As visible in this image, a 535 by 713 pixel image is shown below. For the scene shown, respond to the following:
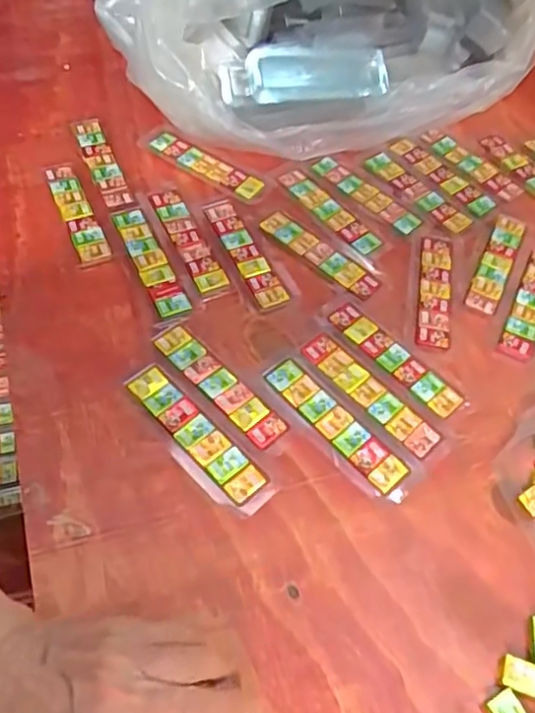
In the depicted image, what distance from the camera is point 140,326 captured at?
1.565ft

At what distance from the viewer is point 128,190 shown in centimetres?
55.2

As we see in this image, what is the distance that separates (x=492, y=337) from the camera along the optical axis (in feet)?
1.632

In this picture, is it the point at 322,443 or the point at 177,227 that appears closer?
the point at 322,443

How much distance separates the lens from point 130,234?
20.67 inches

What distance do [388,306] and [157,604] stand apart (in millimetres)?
284

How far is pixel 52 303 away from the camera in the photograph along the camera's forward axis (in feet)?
1.607

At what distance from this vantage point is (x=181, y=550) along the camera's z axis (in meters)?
0.386

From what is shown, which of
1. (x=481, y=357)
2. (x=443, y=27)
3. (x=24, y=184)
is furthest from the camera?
(x=443, y=27)

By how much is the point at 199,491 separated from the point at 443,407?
0.186m

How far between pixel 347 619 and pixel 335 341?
0.200m

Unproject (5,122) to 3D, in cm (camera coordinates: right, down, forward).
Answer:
(-25.5, -22.7, 60.1)

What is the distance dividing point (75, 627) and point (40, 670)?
26 millimetres

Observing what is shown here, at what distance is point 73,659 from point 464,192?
19.83 inches

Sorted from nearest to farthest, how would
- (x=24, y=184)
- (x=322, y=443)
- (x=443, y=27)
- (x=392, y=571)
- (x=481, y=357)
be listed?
1. (x=392, y=571)
2. (x=322, y=443)
3. (x=481, y=357)
4. (x=24, y=184)
5. (x=443, y=27)

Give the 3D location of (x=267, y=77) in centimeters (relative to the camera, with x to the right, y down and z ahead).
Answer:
(0.0, -26.6, 58.7)

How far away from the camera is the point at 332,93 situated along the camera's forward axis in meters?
0.606

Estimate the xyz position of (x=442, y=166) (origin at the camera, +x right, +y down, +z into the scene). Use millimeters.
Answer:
(174, -189, 609)

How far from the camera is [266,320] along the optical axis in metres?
0.491

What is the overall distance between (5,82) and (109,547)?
51.5 centimetres

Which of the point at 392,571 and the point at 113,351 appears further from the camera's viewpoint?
the point at 113,351

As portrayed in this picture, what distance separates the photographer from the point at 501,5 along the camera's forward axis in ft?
2.275
